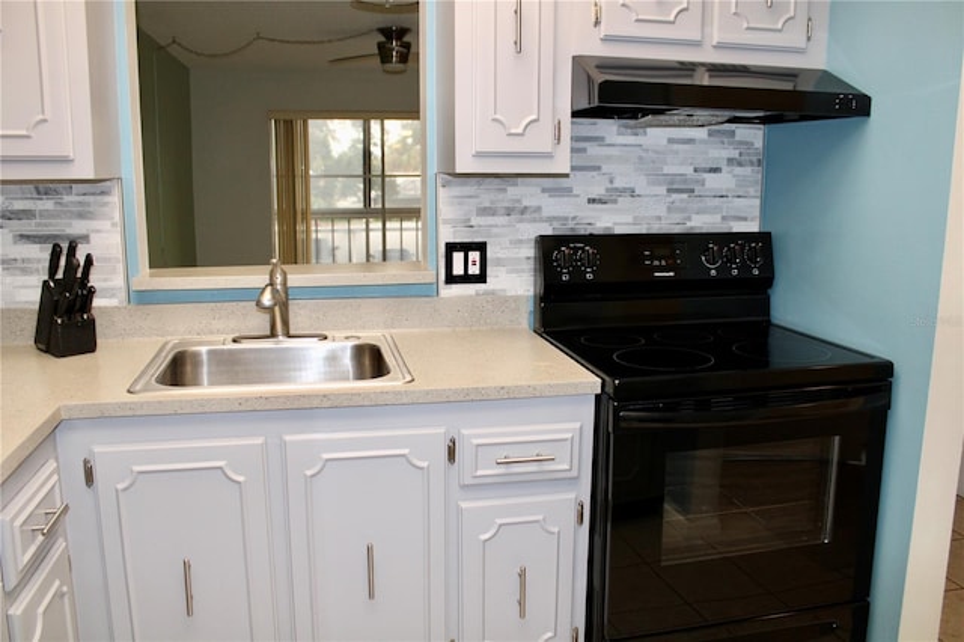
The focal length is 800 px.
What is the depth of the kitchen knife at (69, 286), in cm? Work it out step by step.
Edge pixels: (75, 245), (65, 317)
Physical size parallel to the image plane ≈ 17.9 cm
Size in the image = sqrt((75 - 65)^2 + (317 - 245)^2) = 73 px
Distance = focal length * physical size / size in the image = 800 * 17.9 / 73 = 196.2 cm
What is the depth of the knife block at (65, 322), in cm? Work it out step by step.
Edge pixels: (60, 279), (60, 357)
Physical size parallel to the image plane ≈ 19.1 cm
Size in the image = 357 - 279 = 78 px
Distance = focal length * physical size / size in the image = 800 * 19.1 / 78 = 195.9 cm
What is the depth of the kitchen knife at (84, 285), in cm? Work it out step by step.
Edge pixels: (88, 252), (84, 317)
Physical size parallel to the image plane ≈ 16.0 cm
Size in the image = sqrt((88 - 84)^2 + (317 - 252)^2) = 65 px
Distance = focal length * physical size / size in the image = 800 * 16.0 / 65 = 196.9 cm
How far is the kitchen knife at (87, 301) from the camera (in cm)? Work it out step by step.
Edge pixels: (90, 285), (86, 317)
Physical size parallel to the image plane ≈ 8.2 cm
Size in the image = sqrt((90 - 86)^2 + (317 - 285)^2) = 32 px
Distance = focal length * physical size / size in the image = 800 * 8.2 / 32 = 205.0 cm
